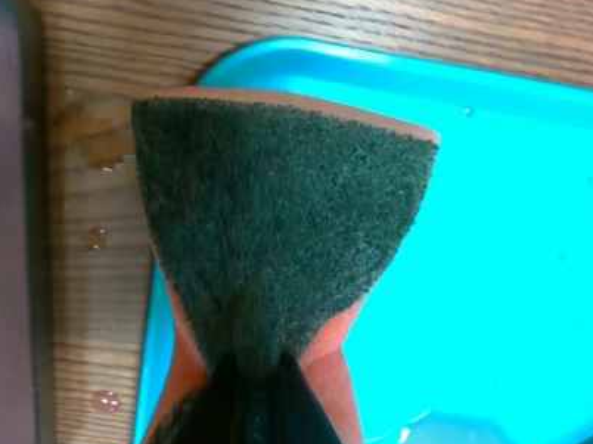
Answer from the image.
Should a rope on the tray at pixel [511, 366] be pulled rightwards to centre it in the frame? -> no
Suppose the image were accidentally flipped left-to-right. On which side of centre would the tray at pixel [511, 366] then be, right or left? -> left
